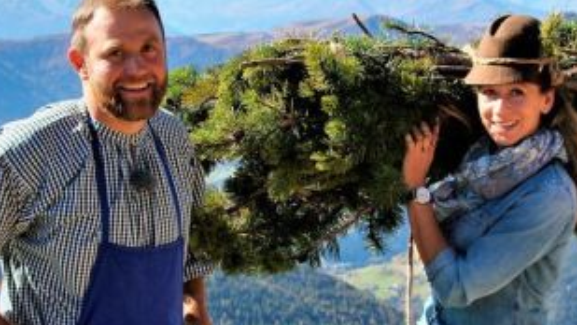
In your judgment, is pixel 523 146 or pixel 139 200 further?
pixel 523 146

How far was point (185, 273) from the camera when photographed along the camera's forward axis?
12.9 ft

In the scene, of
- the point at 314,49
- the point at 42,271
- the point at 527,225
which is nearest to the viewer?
the point at 42,271

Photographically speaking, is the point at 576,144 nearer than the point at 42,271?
No

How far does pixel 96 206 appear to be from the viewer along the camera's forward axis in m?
3.04

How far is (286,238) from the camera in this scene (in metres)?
5.19

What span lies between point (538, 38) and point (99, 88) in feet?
5.59

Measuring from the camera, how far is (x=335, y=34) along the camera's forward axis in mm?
4817

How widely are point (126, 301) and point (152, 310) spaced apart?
0.10 metres

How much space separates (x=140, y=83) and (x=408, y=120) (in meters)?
1.61

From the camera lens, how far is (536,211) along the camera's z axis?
11.9ft

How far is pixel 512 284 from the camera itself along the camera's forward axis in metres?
3.79

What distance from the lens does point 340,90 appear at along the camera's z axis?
14.4ft

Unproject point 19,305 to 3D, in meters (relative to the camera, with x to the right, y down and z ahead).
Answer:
(-0.79, 0.42, 3.08)

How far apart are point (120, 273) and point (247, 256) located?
6.36ft

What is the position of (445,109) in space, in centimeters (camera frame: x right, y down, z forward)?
(69, -23, 449)

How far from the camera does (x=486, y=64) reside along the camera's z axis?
12.5 ft

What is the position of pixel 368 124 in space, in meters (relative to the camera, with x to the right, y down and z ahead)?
(0.33, -0.16, 4.27)

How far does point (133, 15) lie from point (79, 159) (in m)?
0.45

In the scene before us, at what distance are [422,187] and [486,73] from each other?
19.9 inches

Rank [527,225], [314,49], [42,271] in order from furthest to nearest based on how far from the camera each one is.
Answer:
1. [314,49]
2. [527,225]
3. [42,271]

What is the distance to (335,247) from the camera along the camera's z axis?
209 inches
